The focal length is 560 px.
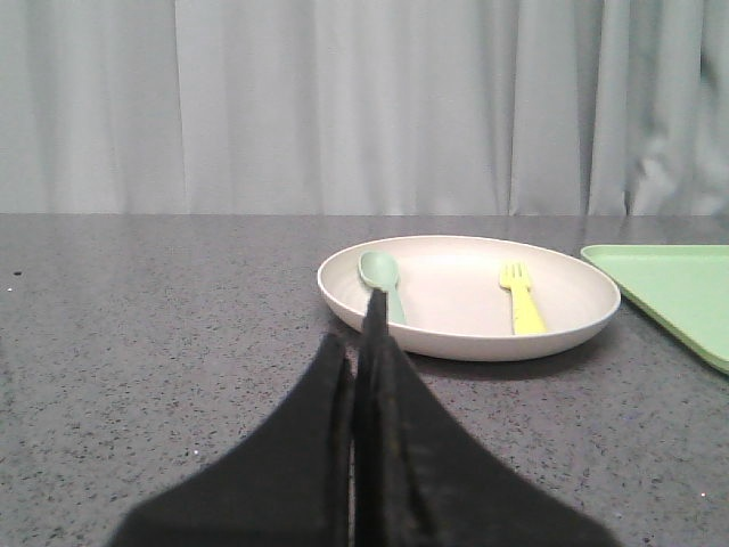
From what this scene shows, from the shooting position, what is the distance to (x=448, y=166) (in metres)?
0.75

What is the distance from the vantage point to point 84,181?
2.430 ft

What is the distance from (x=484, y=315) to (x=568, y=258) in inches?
4.01

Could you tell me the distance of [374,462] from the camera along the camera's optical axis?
0.291 feet

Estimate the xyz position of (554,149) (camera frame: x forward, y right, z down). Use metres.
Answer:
(0.739, 0.248, -0.129)

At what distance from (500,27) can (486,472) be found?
712mm

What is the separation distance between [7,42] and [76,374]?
54.4cm

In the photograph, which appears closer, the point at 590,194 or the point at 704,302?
the point at 704,302

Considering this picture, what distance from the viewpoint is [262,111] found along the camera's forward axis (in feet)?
2.36

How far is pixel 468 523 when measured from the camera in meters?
0.06

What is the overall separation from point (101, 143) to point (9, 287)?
11.60 inches

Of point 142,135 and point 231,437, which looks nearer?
point 231,437

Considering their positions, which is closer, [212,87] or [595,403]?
[595,403]

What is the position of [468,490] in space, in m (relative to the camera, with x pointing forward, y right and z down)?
(0.066, 0.012, 0.028)

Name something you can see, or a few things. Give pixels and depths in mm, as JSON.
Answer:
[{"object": "small yellow plastic fork", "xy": [522, 302], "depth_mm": 424}, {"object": "round cream plate", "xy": [456, 325], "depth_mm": 413}]

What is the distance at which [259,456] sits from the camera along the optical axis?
0.234 ft

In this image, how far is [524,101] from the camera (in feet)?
2.35

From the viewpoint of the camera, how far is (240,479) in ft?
0.21
